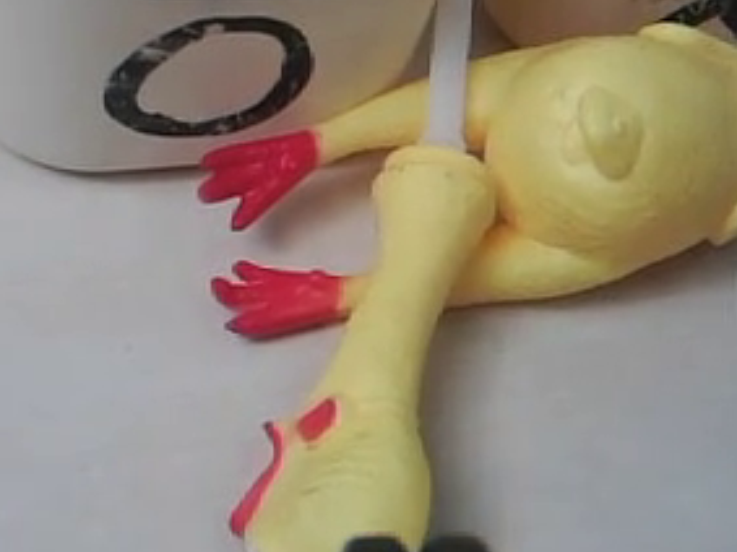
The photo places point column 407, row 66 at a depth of 44 cm.
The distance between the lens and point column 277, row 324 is 41 cm.
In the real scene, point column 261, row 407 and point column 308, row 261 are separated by 6 cm, point to point.
